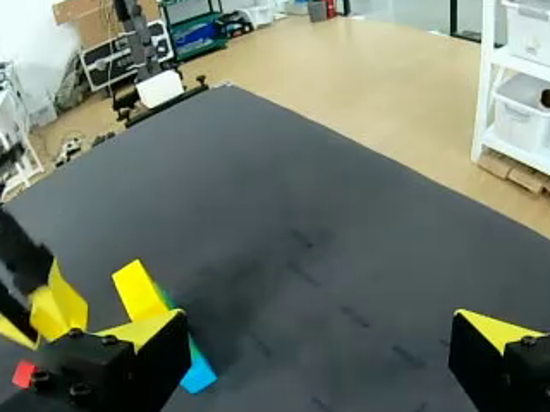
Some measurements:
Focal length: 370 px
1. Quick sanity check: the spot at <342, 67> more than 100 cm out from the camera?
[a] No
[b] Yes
b
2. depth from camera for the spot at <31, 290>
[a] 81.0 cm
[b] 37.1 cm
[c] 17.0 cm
c
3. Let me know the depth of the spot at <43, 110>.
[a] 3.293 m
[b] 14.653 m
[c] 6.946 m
a
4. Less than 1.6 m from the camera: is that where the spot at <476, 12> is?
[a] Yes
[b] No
b
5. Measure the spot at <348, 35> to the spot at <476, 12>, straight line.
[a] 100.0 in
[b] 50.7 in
b
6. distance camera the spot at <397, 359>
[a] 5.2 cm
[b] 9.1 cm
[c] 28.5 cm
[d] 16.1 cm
c
